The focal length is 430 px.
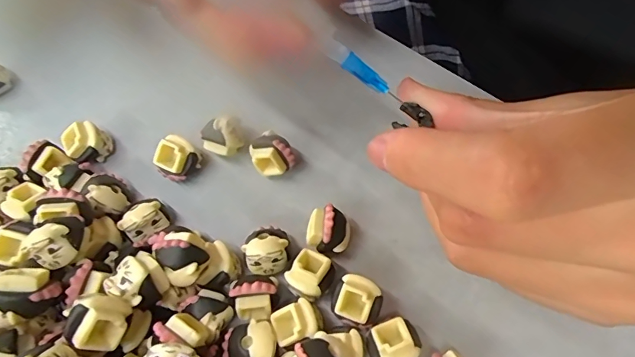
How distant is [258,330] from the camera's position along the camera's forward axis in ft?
0.450

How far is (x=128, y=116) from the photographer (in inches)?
7.66

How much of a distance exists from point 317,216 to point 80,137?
9.9cm

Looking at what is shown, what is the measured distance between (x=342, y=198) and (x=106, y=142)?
3.94 inches

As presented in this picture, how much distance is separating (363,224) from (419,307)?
3.6 centimetres

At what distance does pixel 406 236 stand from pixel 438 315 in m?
0.030

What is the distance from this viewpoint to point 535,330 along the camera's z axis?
0.460 feet

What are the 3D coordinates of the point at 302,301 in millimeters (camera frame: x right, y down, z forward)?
(-5, 40, 141)

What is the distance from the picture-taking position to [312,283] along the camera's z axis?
142 mm

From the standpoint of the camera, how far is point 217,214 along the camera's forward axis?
171mm

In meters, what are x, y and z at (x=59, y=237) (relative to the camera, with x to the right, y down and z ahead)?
(-0.077, 0.018, 0.134)

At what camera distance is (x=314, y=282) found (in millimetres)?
142

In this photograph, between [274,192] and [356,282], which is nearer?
[356,282]

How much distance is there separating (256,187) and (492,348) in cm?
10.3

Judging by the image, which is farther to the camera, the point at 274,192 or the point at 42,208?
the point at 274,192

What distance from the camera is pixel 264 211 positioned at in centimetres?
16.9

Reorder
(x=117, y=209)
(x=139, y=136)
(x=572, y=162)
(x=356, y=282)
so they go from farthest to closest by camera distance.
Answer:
(x=139, y=136)
(x=117, y=209)
(x=356, y=282)
(x=572, y=162)

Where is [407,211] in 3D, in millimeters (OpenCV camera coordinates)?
(34, 12, 163)

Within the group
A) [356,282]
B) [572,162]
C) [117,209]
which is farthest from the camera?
[117,209]

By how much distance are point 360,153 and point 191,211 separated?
0.070 metres

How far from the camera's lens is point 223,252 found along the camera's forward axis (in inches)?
5.91

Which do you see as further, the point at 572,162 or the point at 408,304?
the point at 408,304

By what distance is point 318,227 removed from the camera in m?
0.149
